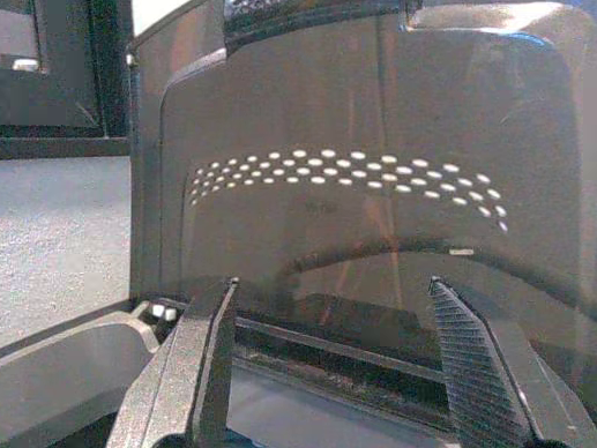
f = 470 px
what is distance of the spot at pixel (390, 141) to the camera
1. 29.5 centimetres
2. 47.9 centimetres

1. 29.5 centimetres

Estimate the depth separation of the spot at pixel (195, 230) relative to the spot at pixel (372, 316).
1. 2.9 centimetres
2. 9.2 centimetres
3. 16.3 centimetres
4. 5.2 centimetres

2. 9.2 centimetres

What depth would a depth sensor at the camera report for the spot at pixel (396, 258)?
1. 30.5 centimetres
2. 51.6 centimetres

1. 30.5 centimetres

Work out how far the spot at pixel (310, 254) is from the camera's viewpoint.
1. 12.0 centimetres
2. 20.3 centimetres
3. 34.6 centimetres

3. 34.6 centimetres

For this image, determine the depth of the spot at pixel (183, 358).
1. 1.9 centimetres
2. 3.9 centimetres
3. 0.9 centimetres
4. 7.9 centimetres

4. 7.9 centimetres

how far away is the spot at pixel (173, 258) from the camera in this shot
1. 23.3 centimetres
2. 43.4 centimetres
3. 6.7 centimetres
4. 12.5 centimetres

2. 43.4 centimetres

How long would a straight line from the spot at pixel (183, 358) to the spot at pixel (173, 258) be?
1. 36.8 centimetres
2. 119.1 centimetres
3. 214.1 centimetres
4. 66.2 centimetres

1. 36.8 centimetres

